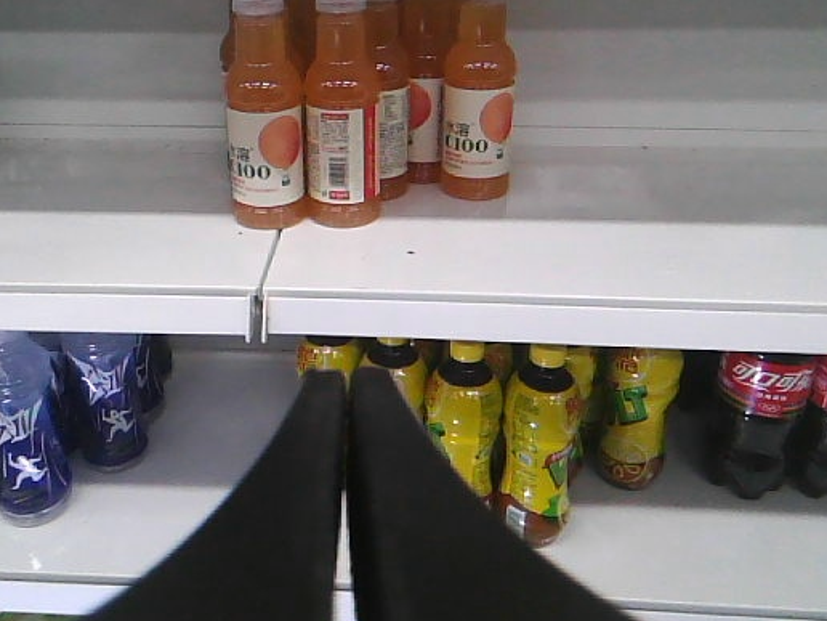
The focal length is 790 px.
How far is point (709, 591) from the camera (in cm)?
68.8
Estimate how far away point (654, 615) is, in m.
0.673
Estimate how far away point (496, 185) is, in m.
0.725
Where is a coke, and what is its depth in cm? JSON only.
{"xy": [760, 385], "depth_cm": 72.8}
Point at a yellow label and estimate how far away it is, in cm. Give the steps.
Position in the image: (540, 421)
Edge pixels: (507, 443), (569, 450)
Size in pixels = √((569 − 507)² + (450 − 443)²) = 62 px
Real size ≈ 5.3 cm
Depth = focal length × real size / size in pixels = 790 × 5.3 / 62 = 67.5 cm
